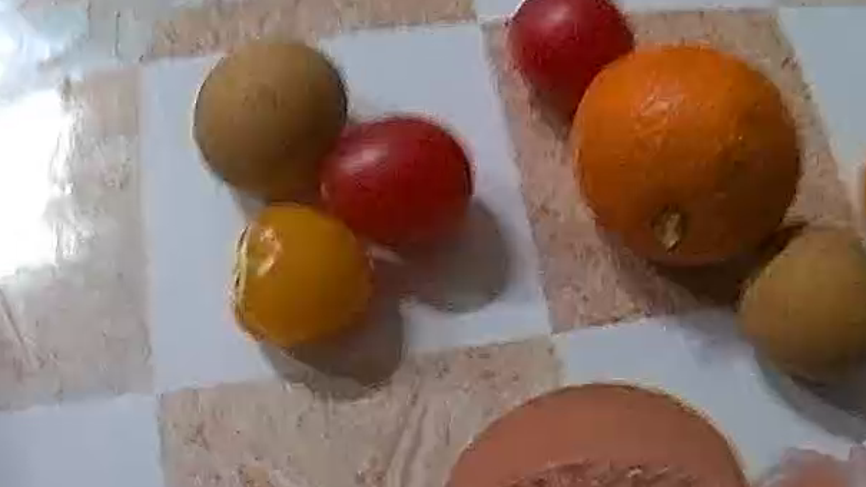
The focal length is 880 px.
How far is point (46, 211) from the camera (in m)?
0.15
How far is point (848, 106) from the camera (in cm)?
16.8
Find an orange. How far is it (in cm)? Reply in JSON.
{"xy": [687, 161], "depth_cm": 12.3}
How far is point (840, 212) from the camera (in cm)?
15.9
